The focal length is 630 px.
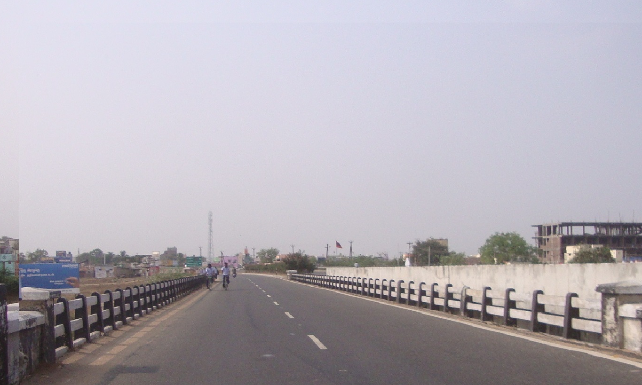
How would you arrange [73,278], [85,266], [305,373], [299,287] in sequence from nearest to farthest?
[305,373] → [73,278] → [85,266] → [299,287]

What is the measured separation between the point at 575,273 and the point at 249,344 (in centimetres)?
1025

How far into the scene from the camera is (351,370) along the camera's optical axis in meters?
9.14

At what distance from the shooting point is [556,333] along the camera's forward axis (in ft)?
46.8

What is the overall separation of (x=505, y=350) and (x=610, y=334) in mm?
1859

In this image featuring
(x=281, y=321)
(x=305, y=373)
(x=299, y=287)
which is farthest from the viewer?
(x=299, y=287)

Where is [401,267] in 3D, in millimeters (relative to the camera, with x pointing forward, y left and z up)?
(38383, -4954, -4610)

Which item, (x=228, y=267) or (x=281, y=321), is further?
(x=228, y=267)

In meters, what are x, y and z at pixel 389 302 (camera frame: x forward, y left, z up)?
(28.30, -3.10, -5.00)

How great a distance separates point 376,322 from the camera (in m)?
17.2

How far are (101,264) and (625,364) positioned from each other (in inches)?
545

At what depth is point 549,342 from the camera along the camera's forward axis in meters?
12.0

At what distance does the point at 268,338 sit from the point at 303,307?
1083cm

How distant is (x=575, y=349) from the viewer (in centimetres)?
1078

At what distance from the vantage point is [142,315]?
868 inches

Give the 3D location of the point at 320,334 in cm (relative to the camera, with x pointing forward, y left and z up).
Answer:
(1411, 2, -321)

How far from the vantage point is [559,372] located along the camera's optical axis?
8.69 metres

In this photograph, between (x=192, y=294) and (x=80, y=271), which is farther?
(x=192, y=294)

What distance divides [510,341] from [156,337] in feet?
26.2

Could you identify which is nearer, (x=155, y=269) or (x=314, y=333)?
(x=314, y=333)

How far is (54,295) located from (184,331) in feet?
18.5

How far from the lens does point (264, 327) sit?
1628 cm

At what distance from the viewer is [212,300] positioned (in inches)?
1276
